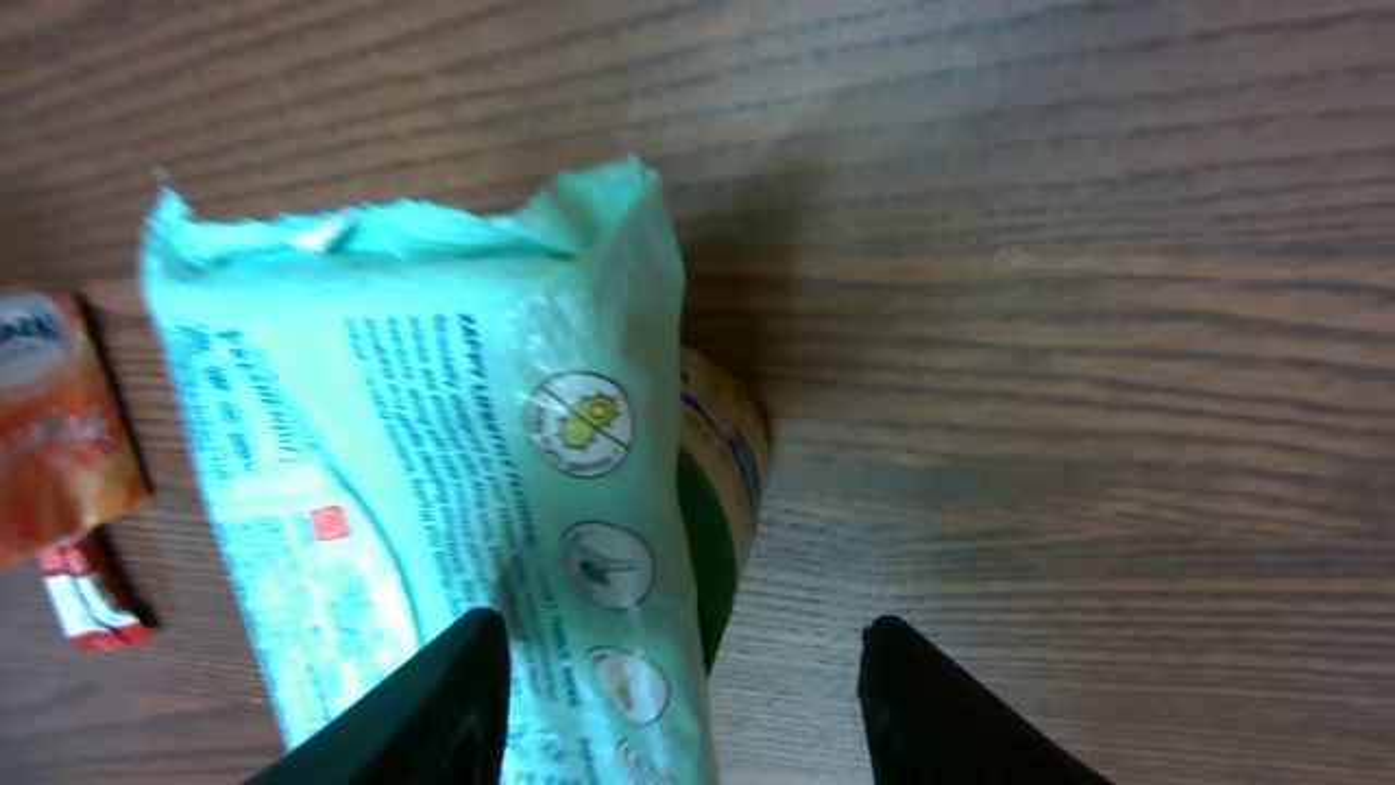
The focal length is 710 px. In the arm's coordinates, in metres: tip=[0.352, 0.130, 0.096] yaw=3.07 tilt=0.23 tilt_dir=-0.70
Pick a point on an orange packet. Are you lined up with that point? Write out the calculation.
Orange packet: at (70, 469)
Spot straight below the gripper: (690, 649)
Offset right in the picture ≈ -0.218 m
Offset up in the picture ≈ -0.028 m (as if seen from straight overhead; perspective puts the point's pixel above the landing spot)
Picture right, in the arm's axes = (cos(yaw), sin(yaw)) = (cos(3.07), sin(3.07)) = (-0.997, 0.072)
Picture up, in the arm's axes = (-sin(yaw), cos(yaw)) = (-0.072, -0.997)
Move = offset right * picture right + offset up * picture up = -0.218 * (-0.997, 0.072) + (-0.028) * (-0.072, -0.997) = (0.219, 0.012) m
Goal = tip + move = (0.352, 0.130) + (0.219, 0.012) = (0.571, 0.142) m
Distance to move = sqrt(0.219^2 + 0.012^2) = 0.219 m
Lined up (within 0.02 m)? 0.219 >= 0.02, so no
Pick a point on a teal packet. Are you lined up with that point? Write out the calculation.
Teal packet: at (423, 347)
Spot straight below the gripper: (690, 649)
Offset right in the picture ≈ -0.030 m
Offset up in the picture ≈ 0.042 m
Picture right, in the arm's axes = (cos(yaw), sin(yaw)) = (cos(3.07), sin(3.07)) = (-0.997, 0.072)
Picture up, in the arm's axes = (-sin(yaw), cos(yaw)) = (-0.072, -0.997)
Move = offset right * picture right + offset up * picture up = -0.030 * (-0.997, 0.072) + 0.042 * (-0.072, -0.997) = (0.027, -0.044) m
Goal = tip + move = (0.352, 0.130) + (0.027, -0.044) = (0.379, 0.086) m
Distance to move = sqrt(0.027^2 + (-0.044)^2) = 0.052 m
Lined up (within 0.02 m)? 0.052 >= 0.02, so no
